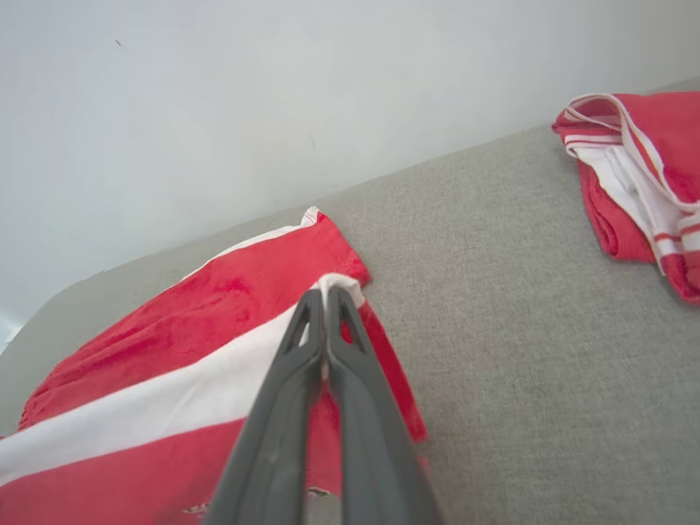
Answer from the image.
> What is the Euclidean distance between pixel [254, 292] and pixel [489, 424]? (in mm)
215 millimetres
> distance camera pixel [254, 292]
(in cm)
31.7 centimetres
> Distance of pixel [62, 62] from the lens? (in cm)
53.1 centimetres
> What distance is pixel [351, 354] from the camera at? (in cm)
7.9 centimetres
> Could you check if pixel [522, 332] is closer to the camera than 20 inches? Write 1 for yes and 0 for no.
1
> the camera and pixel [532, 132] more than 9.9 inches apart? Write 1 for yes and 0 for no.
1
